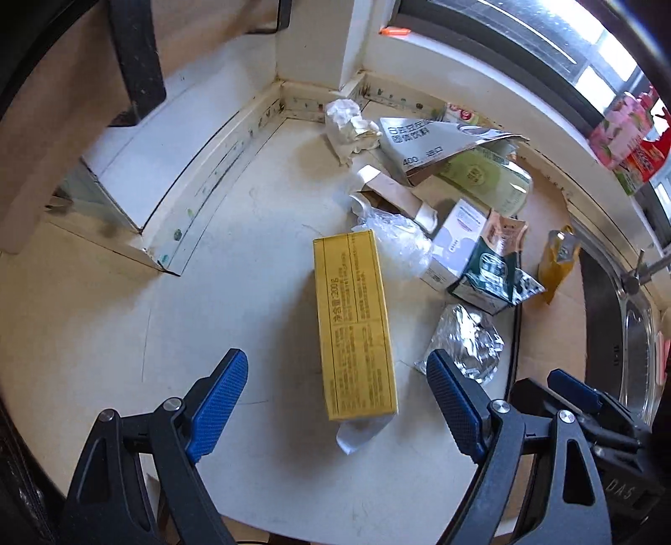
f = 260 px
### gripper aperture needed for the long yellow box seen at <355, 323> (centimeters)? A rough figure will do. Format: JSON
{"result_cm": 4}

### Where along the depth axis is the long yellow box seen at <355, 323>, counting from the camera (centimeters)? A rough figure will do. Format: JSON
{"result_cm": 15}

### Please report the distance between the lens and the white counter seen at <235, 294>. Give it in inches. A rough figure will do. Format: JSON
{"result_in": 8}

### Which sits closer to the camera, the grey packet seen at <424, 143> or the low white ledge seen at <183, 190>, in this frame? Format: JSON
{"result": "low white ledge"}

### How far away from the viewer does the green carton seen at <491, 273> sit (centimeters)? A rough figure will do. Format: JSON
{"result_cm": 19}

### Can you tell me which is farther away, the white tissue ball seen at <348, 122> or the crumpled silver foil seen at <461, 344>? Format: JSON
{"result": "white tissue ball"}

